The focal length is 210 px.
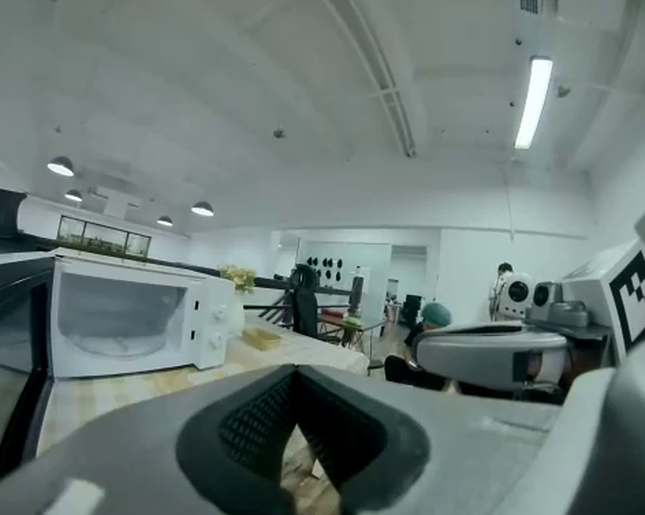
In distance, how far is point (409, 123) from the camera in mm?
2472

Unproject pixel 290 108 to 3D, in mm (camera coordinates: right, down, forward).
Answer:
(-388, -2057, 2480)

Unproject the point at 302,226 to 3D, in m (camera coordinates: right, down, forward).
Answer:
(-0.351, -0.571, 3.701)

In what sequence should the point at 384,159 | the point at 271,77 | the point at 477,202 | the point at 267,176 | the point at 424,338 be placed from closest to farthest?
the point at 424,338 → the point at 271,77 → the point at 477,202 → the point at 384,159 → the point at 267,176

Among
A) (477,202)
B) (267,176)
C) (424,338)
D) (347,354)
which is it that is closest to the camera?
(424,338)

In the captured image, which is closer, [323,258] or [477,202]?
[477,202]

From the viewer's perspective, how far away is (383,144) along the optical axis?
308.7cm

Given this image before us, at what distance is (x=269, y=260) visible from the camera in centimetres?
411.6

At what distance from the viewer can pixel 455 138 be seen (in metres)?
2.608

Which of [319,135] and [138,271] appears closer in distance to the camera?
[138,271]

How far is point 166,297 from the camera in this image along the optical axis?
46.8 centimetres

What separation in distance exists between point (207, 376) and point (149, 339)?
18.9 cm

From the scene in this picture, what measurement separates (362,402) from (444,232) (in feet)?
11.039

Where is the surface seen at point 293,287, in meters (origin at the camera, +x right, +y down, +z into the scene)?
(-0.179, 0.186, 1.254)

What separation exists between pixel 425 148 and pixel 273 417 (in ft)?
12.296

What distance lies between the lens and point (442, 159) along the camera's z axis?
2930mm

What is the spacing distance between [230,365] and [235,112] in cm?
323.1

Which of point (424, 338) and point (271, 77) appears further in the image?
point (271, 77)

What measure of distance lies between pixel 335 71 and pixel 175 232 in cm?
475.6

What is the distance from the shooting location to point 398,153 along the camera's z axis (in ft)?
10.561

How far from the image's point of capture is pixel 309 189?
12.250ft

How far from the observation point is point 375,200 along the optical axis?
128.56 inches

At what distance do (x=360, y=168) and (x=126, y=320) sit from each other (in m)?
3.675
